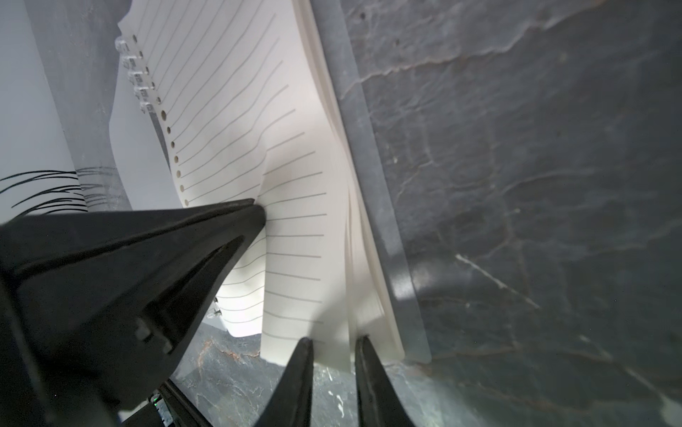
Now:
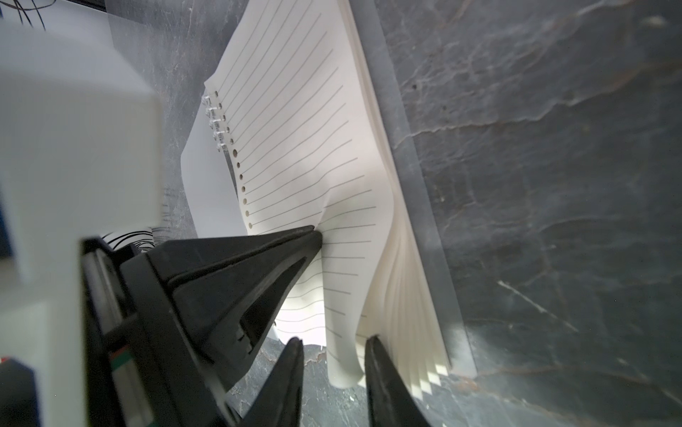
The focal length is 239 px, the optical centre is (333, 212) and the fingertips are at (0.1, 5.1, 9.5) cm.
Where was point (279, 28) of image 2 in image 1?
out of view
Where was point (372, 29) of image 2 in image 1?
out of view
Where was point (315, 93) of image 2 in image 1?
[245, 29]
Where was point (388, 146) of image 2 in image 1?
[333, 96]
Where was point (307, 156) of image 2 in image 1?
[243, 113]
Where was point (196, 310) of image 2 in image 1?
[54, 309]
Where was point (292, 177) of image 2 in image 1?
[229, 141]
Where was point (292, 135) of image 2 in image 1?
[225, 87]
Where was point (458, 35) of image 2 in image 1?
out of view
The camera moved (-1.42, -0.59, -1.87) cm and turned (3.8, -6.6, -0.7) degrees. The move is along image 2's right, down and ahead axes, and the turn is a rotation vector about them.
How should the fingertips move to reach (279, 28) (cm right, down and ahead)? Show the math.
In image 1: out of view, so can't triangulate
Depth by eye ~ 13.7 cm
Right of the camera ~ -3.1 cm
Down from the camera ~ -9.8 cm
Offset = (right, down, depth) - fingertips = (-3.1, -9.8, 13.7) - (0.1, 5.1, 9.5) = (-3.2, -14.9, 4.2) cm
Between the fingers? no
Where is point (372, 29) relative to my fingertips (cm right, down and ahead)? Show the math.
In image 1: out of view, so can't triangulate
Depth by eye ~ 10.6 cm
Right of the camera ~ 1.7 cm
Down from the camera ~ -7.6 cm
Offset = (right, down, depth) - fingertips = (1.7, -7.6, 10.6) - (0.1, 5.1, 9.5) = (1.6, -12.7, 1.1) cm
Between the fingers? no
